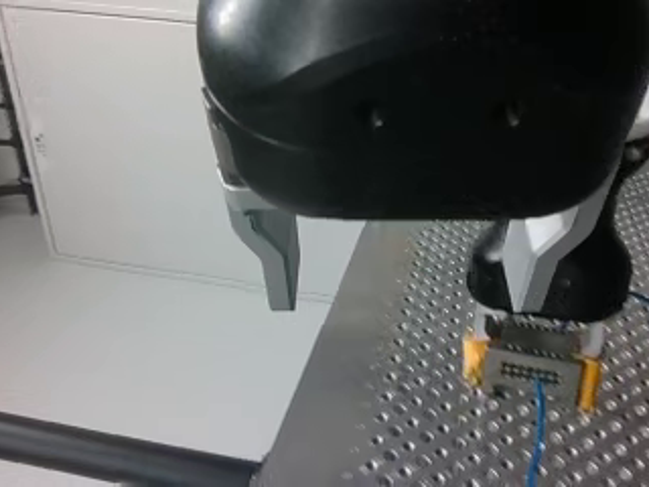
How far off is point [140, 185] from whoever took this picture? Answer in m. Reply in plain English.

Point [140, 185] is at a depth of 1.581 metres.

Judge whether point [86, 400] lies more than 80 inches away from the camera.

no

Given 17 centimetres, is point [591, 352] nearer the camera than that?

no

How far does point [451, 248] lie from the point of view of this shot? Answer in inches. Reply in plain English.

From the viewpoint of this photo, point [451, 248] is 23.4 inches away.

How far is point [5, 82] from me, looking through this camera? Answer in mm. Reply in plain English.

Point [5, 82] has a depth from the camera of 1758 millimetres.

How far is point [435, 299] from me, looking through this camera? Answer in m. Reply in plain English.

Seen from the camera, point [435, 299] lies at a depth of 0.518 metres.

